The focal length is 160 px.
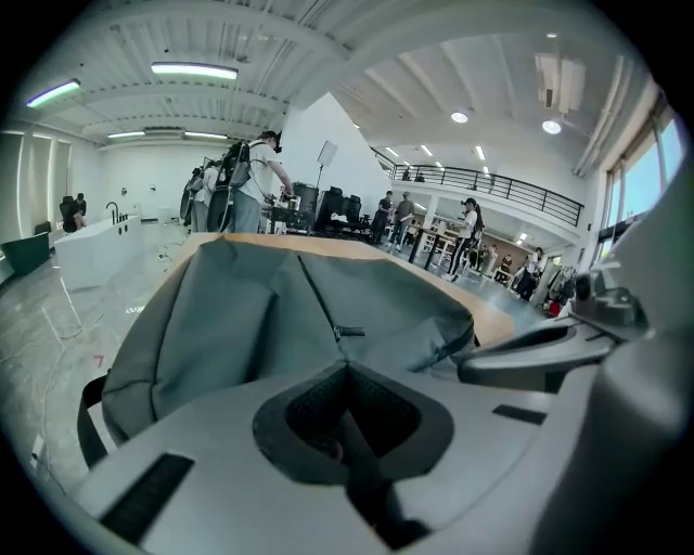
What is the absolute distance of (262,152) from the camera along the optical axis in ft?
3.872

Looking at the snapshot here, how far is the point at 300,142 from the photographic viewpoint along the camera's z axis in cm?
265.2

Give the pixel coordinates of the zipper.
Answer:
(317, 297)

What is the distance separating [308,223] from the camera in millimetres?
1844

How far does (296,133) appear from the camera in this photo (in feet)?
8.141

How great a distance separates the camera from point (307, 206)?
318.2 centimetres
